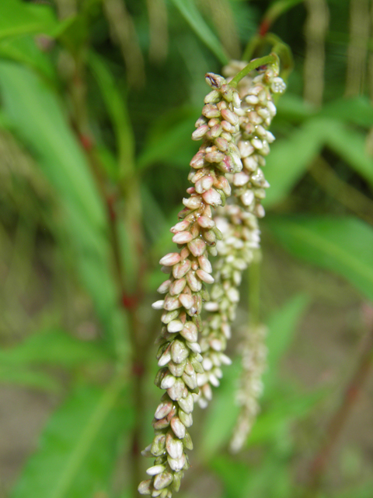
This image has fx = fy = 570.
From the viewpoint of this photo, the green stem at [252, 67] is 77 mm away.
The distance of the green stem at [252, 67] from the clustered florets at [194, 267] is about 28 mm.
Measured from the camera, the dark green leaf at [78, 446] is 136 mm away.
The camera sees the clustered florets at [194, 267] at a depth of 76 mm.
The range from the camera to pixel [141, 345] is 145 mm.
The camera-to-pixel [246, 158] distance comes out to 81 mm.
